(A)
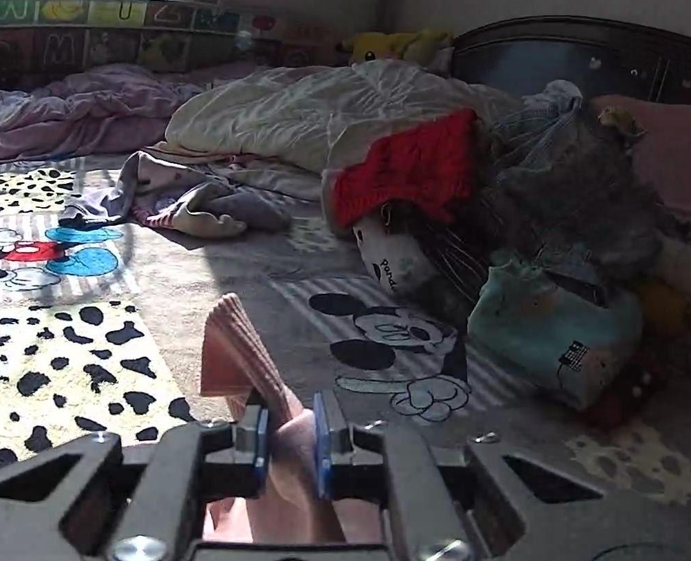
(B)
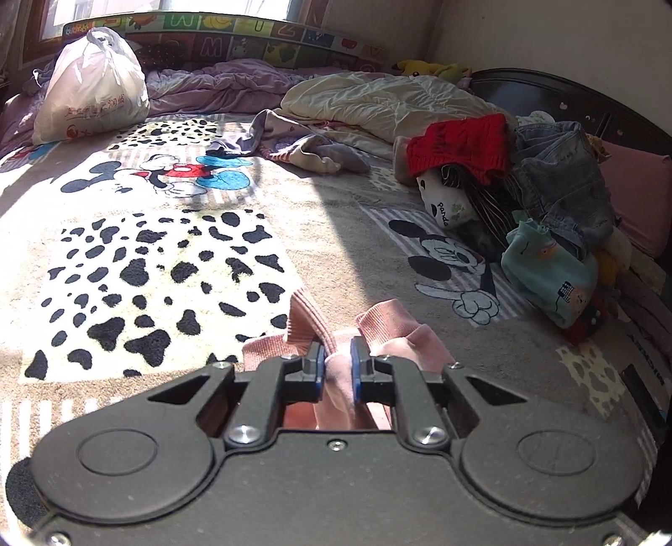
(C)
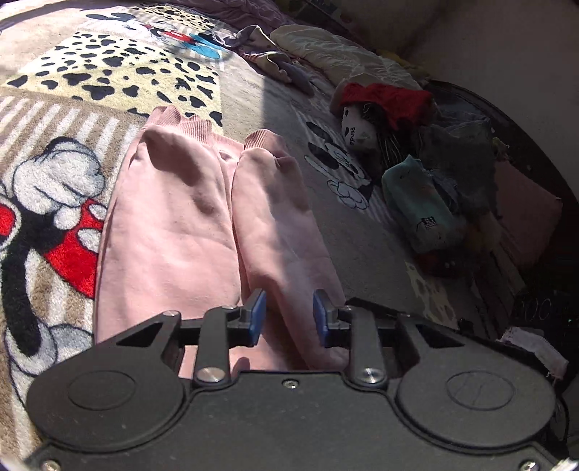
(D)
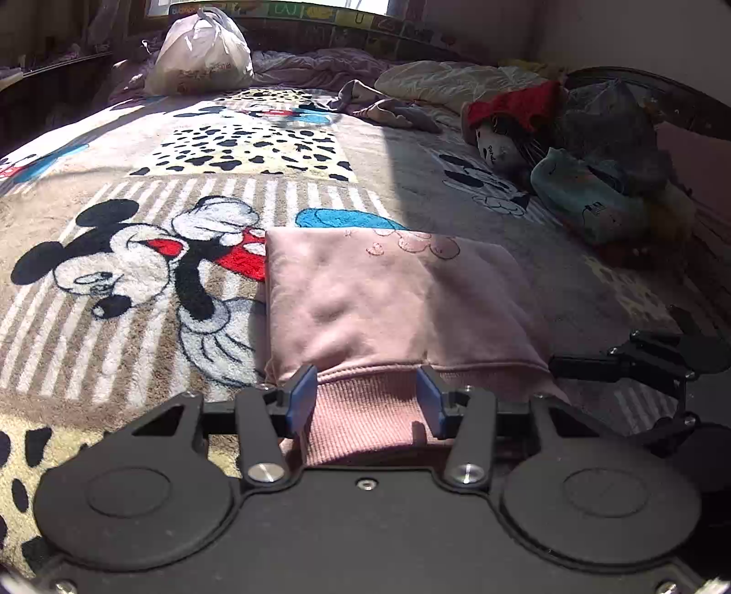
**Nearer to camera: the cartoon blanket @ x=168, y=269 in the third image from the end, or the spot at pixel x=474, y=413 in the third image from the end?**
The spot at pixel x=474, y=413 in the third image from the end.

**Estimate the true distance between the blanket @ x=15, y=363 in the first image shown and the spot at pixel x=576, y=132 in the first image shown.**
27.2 inches.

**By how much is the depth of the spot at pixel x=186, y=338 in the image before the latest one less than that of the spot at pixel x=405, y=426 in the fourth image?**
2.2 inches.

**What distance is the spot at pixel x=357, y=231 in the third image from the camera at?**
14.7 inches.

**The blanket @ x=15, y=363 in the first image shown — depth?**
15.6 inches.

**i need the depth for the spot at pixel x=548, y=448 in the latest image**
2.5 inches.

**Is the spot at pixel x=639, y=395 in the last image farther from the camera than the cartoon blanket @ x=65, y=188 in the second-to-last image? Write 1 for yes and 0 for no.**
1

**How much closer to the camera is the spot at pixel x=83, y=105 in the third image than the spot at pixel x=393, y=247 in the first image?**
18.7 inches.

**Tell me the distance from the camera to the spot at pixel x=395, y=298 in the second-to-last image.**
12.9 inches.

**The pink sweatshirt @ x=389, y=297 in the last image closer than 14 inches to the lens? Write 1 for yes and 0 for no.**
1

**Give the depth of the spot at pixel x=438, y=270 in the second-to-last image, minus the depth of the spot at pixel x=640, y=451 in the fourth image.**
15.8 inches.

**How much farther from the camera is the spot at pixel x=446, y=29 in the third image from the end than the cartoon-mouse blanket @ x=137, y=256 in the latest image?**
46.0 inches.

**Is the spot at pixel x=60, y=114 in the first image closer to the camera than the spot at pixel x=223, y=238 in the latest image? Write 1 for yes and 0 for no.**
0

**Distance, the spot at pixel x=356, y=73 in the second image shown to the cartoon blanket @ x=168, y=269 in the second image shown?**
40.9 inches.

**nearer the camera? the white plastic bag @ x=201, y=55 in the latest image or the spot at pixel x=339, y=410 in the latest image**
The spot at pixel x=339, y=410 in the latest image.

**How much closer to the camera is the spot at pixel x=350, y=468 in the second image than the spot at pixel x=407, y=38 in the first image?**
61.9 inches.

